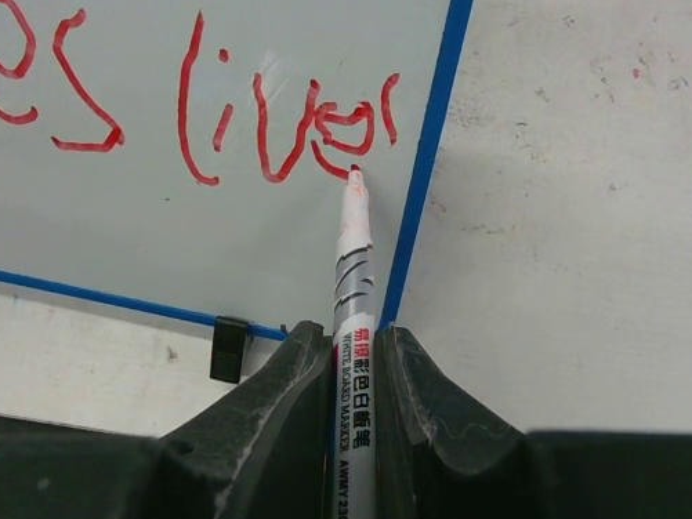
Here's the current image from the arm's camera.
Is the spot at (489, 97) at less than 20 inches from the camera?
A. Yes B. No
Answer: A. Yes
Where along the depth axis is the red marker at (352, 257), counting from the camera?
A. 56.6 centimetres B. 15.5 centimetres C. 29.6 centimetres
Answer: B. 15.5 centimetres
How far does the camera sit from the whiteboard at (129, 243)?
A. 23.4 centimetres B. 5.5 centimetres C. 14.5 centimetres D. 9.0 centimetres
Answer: A. 23.4 centimetres
